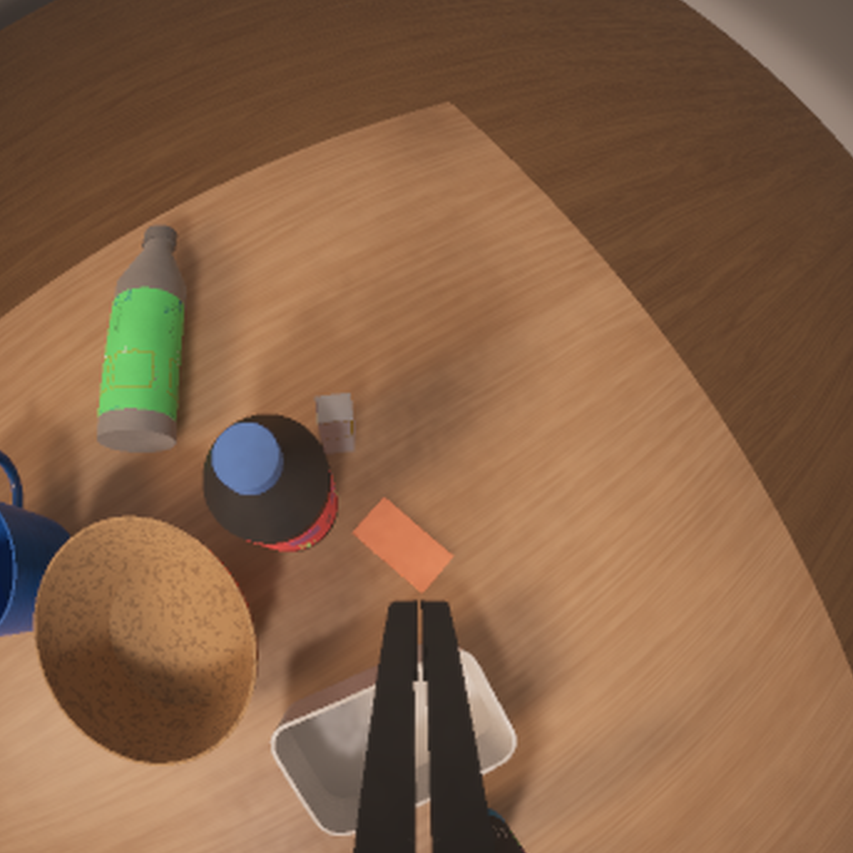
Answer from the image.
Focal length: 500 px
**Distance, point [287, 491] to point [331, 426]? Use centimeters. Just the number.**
7.8

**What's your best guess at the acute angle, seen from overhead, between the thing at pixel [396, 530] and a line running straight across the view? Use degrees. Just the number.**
40

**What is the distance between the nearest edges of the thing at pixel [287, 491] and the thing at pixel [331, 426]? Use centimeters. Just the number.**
1.1

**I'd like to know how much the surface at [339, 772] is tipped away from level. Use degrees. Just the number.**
0

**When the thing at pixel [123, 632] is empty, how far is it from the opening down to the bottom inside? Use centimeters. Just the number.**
6.9

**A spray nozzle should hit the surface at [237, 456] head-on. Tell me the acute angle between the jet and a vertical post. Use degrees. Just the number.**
0

